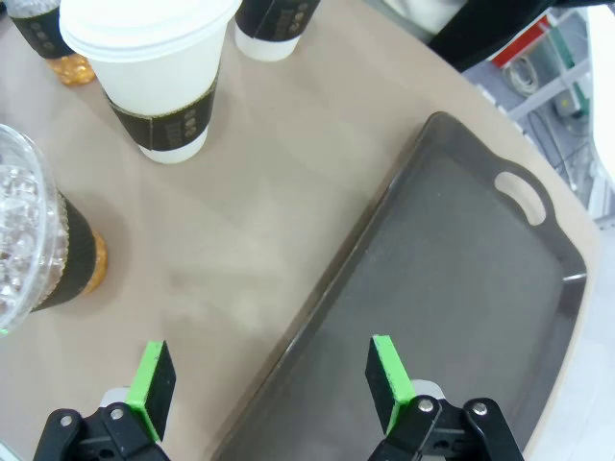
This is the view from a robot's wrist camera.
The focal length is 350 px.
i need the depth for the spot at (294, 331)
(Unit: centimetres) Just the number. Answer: 26.3
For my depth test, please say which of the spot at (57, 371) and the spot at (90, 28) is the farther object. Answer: spot at (57, 371)
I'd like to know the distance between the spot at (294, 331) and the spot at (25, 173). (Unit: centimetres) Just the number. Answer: 21.4
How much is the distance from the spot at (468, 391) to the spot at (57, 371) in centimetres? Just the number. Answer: 36.4
